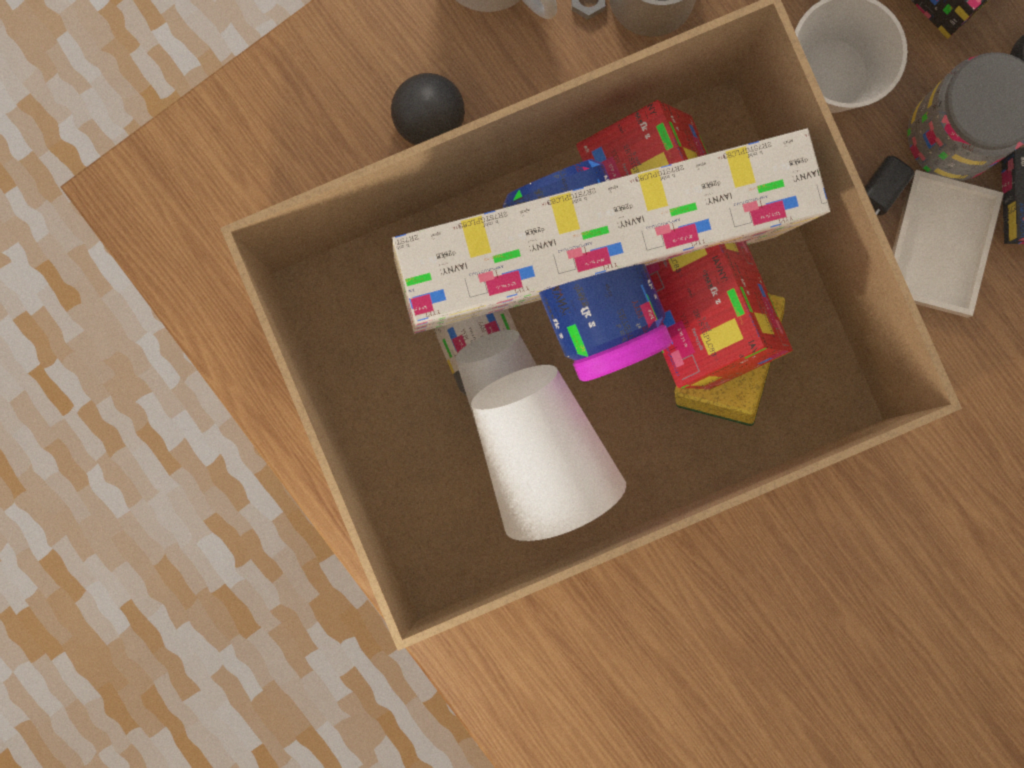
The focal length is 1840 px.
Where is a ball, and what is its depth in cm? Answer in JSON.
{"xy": [426, 107], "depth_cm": 137.7}
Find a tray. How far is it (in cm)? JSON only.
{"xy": [945, 241], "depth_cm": 142.5}
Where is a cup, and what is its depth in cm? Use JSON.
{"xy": [543, 455], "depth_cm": 122.3}
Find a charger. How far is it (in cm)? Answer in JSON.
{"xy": [887, 183], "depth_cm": 140.2}
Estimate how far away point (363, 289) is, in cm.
142.2
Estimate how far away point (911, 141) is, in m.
1.418
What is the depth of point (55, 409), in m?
2.019
